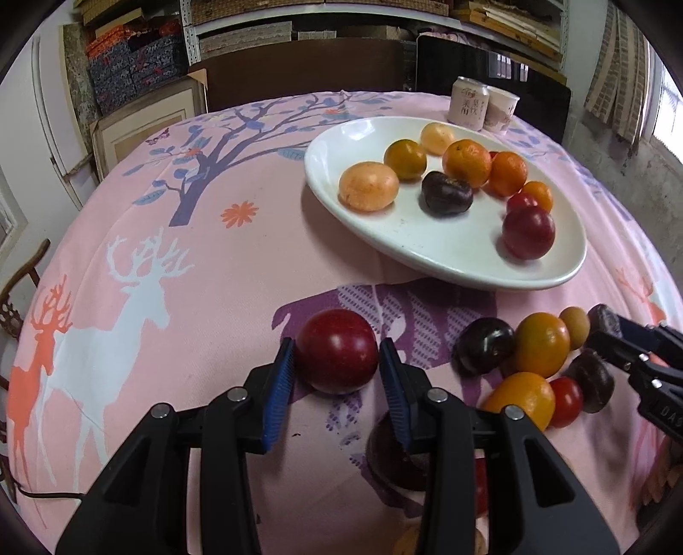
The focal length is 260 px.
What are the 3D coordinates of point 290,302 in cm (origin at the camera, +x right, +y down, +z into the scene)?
(-2.7, 1.2, 15.2)

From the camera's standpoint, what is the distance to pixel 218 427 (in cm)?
5.9

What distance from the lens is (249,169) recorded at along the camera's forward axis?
0.25 metres

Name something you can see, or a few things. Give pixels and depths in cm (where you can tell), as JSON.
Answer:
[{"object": "wooden chair", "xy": [26, 270]}, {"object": "red plum", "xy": [337, 350], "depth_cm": 10.0}, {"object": "white oval plate", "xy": [431, 252]}]

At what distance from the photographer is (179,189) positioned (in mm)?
238

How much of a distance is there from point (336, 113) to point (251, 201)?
0.849ft

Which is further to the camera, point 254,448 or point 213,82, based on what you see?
point 213,82

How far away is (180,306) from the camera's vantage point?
0.490ft

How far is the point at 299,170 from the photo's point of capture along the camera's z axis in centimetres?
24.1

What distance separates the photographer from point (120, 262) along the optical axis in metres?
0.17

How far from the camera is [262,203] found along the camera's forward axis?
0.21m

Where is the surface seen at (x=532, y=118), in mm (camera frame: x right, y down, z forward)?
(992, -833, 860)

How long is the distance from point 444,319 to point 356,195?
0.10 m

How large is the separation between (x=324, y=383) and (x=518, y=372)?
0.328 feet

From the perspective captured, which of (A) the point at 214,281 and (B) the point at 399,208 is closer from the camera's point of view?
(A) the point at 214,281

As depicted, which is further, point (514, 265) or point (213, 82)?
point (213, 82)

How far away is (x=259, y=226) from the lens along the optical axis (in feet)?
0.63

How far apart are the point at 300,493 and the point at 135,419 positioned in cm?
10.0
